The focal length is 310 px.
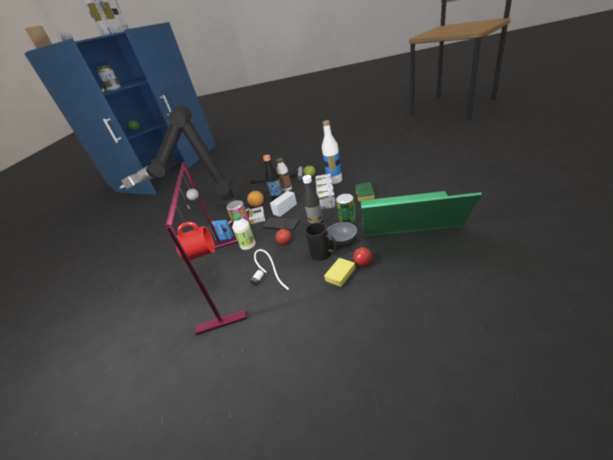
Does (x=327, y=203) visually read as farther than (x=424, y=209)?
Yes

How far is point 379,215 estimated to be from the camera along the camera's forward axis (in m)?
1.019

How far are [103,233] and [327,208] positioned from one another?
1.167m

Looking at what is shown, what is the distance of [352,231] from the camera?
3.852ft

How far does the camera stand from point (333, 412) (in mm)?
691

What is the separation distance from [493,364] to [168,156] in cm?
139.5

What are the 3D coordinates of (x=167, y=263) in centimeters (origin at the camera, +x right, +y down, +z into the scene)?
(-57.3, 13.7, 127.0)

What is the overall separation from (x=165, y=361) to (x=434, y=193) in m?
1.153

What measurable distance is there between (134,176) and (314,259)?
960mm

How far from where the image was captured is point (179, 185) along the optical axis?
0.926 m

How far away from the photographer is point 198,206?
1629 millimetres

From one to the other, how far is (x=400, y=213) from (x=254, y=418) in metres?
0.717

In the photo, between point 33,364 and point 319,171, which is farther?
point 319,171

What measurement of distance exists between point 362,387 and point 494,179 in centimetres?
106.9

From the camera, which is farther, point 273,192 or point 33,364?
point 273,192

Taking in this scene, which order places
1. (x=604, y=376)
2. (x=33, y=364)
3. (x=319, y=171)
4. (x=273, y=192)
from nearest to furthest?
(x=604, y=376)
(x=33, y=364)
(x=273, y=192)
(x=319, y=171)

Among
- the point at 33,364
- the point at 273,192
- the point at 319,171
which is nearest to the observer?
the point at 33,364

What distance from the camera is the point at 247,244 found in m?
1.230

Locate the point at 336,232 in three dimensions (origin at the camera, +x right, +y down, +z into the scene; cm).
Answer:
(11.8, 1.0, 120.2)

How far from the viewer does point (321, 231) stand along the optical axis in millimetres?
1118

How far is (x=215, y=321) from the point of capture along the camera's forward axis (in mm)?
955

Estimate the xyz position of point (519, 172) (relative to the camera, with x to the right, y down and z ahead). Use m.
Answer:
(0.908, -0.244, 1.316)

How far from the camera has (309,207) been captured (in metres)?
1.187
